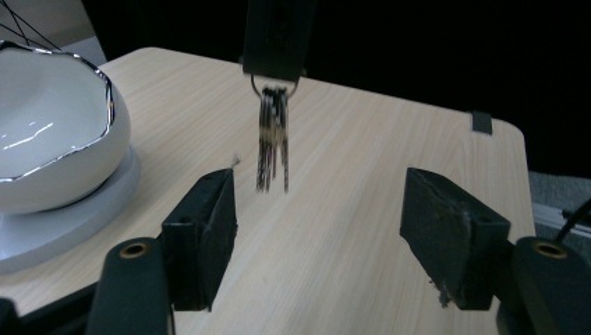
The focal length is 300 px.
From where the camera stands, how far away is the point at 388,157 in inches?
12.26

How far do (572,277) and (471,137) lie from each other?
12.68 inches

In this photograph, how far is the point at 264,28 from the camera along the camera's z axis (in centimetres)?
10.2

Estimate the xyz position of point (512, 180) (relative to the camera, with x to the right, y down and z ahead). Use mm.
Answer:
(206, 12, 286)

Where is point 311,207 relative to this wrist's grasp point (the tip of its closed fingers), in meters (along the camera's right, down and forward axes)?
(0.004, 0.026, 0.145)

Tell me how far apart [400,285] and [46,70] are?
318mm

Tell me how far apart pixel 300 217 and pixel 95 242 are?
0.524 ft

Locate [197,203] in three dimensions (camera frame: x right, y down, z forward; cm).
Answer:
(-2.5, 0.9, 7.6)

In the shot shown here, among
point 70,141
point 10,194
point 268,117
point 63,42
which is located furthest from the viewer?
point 63,42

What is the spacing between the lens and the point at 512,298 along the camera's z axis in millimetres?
64

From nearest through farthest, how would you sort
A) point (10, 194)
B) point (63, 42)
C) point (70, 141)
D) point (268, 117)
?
point (268, 117) < point (10, 194) < point (70, 141) < point (63, 42)

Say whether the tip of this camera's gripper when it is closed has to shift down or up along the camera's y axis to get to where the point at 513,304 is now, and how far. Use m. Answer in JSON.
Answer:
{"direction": "down", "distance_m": 0.022}

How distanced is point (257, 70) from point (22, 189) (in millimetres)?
181

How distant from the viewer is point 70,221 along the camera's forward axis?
227 millimetres

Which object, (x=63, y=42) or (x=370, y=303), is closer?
(x=370, y=303)

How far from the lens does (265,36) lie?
0.10m

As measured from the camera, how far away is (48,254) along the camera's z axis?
21.6 centimetres

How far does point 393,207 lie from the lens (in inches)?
10.23

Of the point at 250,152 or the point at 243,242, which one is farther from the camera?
the point at 250,152

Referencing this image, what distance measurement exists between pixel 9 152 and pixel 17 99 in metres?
0.04

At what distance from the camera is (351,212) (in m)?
0.26

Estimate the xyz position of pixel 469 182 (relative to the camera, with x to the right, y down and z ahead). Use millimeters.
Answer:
(164, 14, 284)

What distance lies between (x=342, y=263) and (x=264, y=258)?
0.187 feet

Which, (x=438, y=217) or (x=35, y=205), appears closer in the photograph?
(x=438, y=217)

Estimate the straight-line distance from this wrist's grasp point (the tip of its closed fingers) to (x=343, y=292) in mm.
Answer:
120

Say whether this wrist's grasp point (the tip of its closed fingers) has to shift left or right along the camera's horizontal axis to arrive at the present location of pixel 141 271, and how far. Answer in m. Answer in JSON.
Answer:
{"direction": "left", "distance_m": 0.040}

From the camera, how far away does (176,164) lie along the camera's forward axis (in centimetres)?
30.0
